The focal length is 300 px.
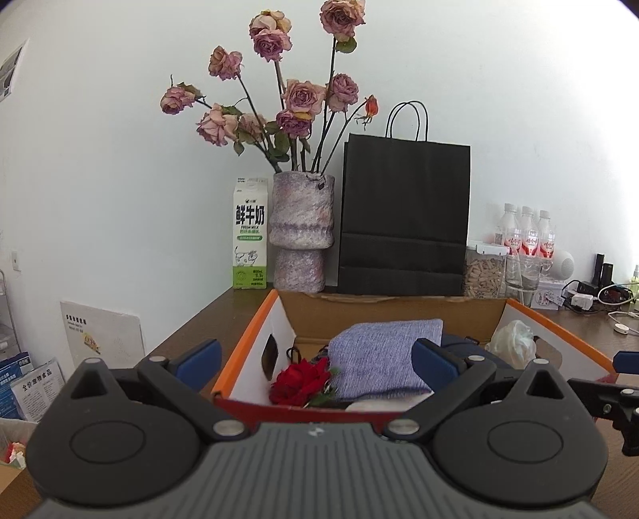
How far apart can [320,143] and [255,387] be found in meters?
0.451

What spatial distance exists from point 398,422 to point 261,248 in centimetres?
56.6

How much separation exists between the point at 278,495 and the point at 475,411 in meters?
0.050

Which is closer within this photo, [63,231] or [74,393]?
[74,393]

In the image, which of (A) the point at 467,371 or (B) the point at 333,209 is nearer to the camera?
(A) the point at 467,371

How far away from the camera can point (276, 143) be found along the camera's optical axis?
1.819 feet

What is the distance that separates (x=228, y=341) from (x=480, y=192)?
636 millimetres

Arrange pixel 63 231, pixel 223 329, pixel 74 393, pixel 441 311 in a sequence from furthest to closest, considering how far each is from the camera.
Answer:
pixel 63 231 > pixel 223 329 > pixel 441 311 > pixel 74 393

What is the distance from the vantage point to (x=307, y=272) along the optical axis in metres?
0.595

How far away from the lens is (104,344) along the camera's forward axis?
80.0 cm

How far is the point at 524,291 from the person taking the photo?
0.513m

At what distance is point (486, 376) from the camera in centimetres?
7.7

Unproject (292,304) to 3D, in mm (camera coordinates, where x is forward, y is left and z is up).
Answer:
(370, 31, -46)

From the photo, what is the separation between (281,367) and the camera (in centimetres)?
28.2

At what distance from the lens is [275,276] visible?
0.621m

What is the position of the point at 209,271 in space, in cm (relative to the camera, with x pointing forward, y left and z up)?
(72.0, 27.2, -1.0)

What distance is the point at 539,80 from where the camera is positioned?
54.2cm

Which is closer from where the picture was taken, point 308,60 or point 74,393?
point 74,393

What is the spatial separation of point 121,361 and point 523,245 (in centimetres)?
122.9

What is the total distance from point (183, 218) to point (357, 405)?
668 mm

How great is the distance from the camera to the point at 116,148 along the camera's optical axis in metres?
0.678

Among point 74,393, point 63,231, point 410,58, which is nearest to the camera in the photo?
point 74,393

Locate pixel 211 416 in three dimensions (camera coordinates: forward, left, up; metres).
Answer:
(0.062, 0.025, -0.036)
